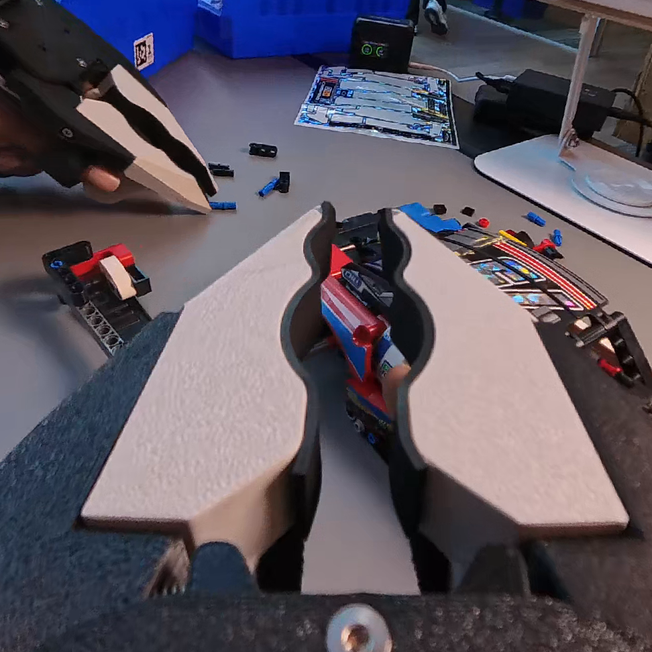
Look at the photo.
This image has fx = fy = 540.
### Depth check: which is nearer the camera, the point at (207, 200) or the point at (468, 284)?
point at (468, 284)

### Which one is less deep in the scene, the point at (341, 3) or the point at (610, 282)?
point at (610, 282)

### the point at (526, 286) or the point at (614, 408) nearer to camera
point at (614, 408)

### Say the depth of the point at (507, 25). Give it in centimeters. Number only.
413.8

